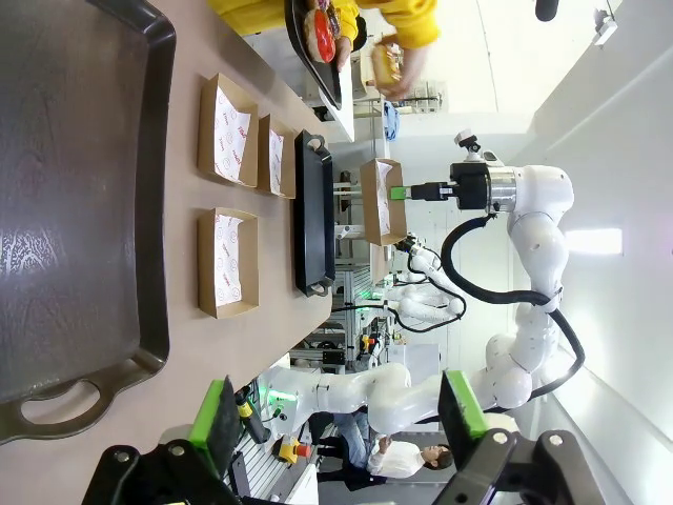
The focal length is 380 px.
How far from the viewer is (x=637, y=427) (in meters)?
1.836

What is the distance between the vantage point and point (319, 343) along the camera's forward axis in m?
2.677

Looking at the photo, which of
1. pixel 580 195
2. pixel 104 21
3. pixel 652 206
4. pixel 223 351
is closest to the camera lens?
pixel 104 21

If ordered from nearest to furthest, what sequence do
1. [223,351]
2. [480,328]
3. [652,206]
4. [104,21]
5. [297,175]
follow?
[104,21]
[223,351]
[297,175]
[652,206]
[480,328]

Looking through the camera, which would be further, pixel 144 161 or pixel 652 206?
pixel 652 206

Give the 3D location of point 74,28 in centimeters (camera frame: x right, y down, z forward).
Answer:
(-23.7, -20.7, 23.9)

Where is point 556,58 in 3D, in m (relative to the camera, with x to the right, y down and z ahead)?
(2.628, -2.374, 3.556)

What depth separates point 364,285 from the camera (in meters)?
2.891

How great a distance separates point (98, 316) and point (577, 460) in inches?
14.04

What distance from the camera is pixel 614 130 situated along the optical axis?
225.4cm

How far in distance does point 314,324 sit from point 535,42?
4.607 m

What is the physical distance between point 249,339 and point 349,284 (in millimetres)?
2031

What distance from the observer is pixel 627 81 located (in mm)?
1952

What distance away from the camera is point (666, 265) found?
1.749 meters

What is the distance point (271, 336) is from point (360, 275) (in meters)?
2.065

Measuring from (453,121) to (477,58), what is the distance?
0.899 m

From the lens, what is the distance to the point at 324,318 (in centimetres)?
107.9

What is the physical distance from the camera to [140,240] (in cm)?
35.5

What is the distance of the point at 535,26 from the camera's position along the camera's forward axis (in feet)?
11.655

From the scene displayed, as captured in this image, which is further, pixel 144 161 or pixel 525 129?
pixel 525 129

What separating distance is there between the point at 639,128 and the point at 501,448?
2916 mm

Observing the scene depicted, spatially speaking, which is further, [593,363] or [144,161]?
[593,363]

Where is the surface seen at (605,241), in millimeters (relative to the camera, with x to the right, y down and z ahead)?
(2168, -132, 2533)
